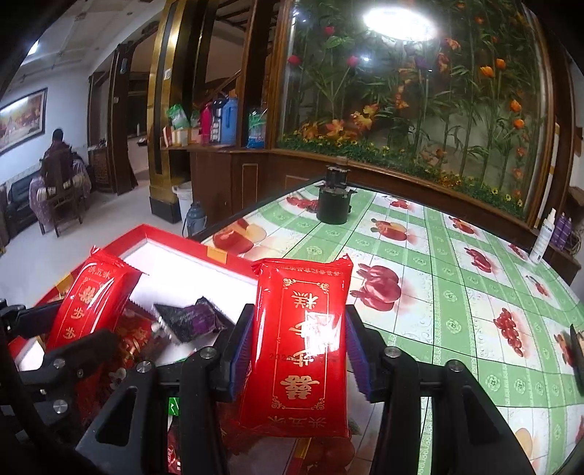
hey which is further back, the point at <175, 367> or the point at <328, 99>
point at <328, 99>
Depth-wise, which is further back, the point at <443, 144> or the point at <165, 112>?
point at <165, 112>
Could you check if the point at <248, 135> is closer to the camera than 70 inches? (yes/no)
Yes
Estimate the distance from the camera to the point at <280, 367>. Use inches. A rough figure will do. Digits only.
4
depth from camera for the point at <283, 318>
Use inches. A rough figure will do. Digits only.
4
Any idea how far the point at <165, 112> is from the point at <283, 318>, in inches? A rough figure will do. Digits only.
82
